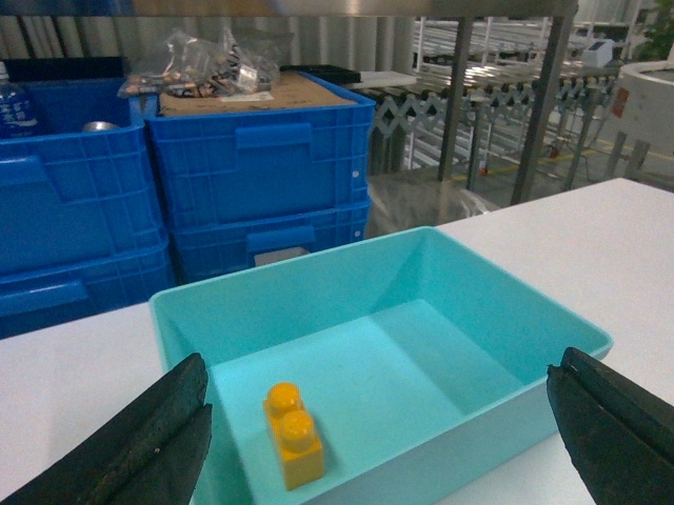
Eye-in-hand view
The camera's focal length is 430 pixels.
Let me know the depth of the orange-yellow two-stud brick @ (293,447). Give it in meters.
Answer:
Close to 0.30 meters.
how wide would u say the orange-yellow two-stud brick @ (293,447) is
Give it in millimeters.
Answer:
Probably around 31 millimeters.
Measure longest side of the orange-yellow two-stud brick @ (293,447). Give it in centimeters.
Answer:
7 centimeters.
